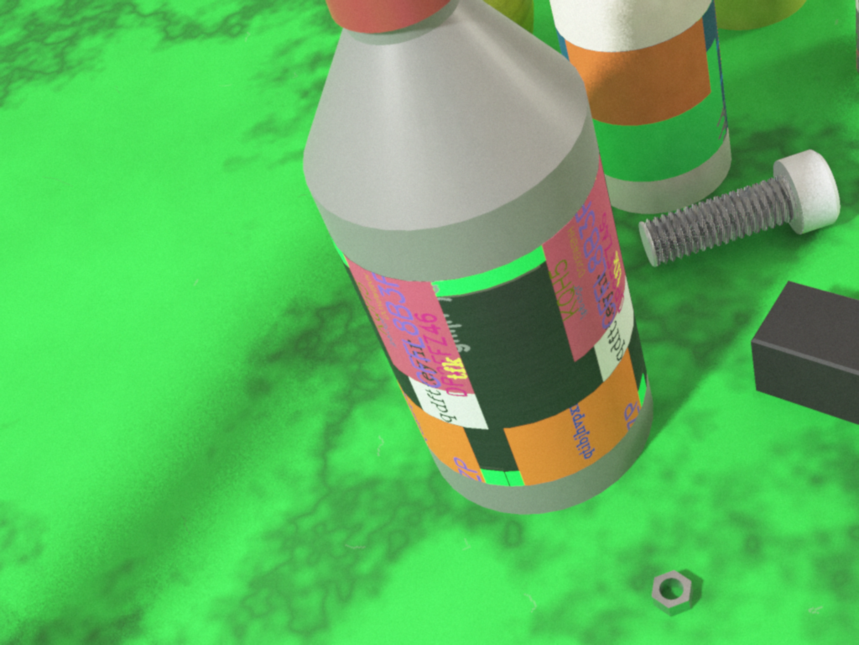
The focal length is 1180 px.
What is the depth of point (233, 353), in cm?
41.9
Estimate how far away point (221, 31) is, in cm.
56.7
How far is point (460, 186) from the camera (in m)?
0.255
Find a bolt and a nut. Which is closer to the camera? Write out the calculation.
Bolt: pixel (748, 210), depth ≈ 37.5 cm
Nut: pixel (667, 584), depth ≈ 31.3 cm
Compare the depths: 31.3 < 37.5
Answer: nut
